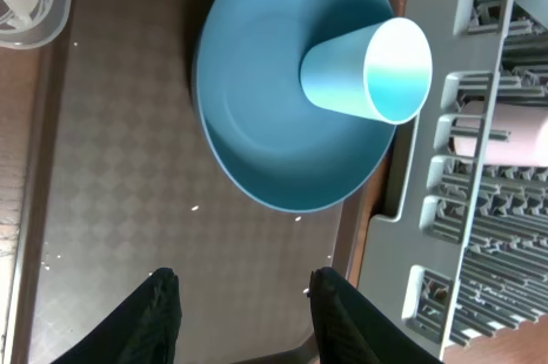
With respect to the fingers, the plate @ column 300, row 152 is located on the right.
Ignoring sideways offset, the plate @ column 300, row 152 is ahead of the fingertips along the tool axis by 0.24 m.
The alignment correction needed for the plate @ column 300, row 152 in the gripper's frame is 0.05 m right and 0.08 m down.
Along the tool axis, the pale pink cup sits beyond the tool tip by 0.27 m.
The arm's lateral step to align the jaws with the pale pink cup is 0.29 m right.
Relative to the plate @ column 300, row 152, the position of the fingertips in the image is lower.
